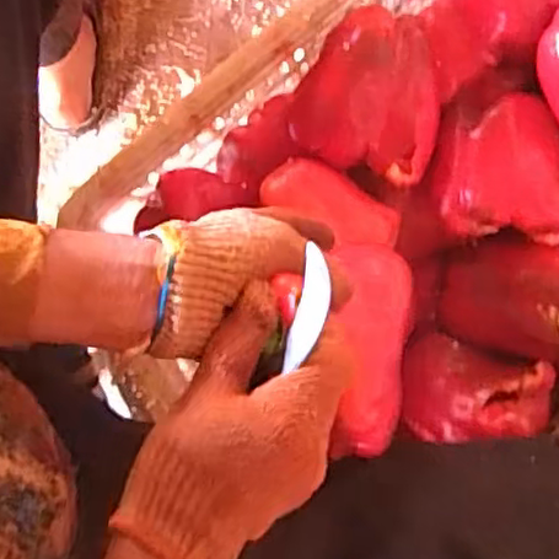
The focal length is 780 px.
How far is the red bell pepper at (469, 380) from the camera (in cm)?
55.8
